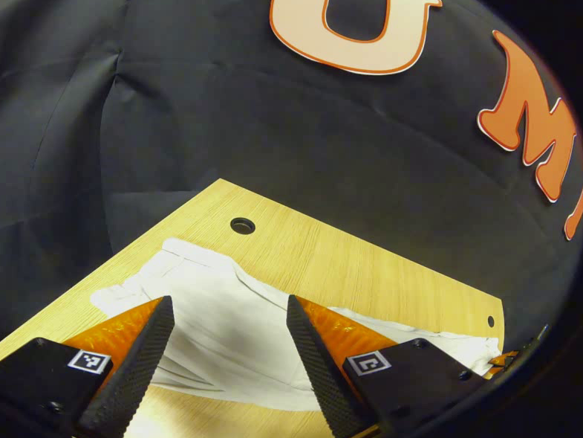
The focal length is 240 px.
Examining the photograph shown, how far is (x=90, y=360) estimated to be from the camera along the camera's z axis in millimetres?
49

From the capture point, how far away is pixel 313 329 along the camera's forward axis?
11.5 cm

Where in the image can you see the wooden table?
(350, 268)

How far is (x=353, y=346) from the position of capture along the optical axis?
0.098 meters

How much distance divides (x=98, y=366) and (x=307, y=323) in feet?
0.345

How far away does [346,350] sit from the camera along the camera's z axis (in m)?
0.094

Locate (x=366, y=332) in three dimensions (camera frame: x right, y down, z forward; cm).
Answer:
(4.4, 6.7, 11.0)

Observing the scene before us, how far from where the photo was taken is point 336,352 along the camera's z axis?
0.094 metres

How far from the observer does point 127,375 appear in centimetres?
5.5

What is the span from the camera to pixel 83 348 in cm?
5.9

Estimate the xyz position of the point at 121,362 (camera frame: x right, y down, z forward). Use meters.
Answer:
(-0.062, 0.069, 0.060)

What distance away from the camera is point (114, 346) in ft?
0.227
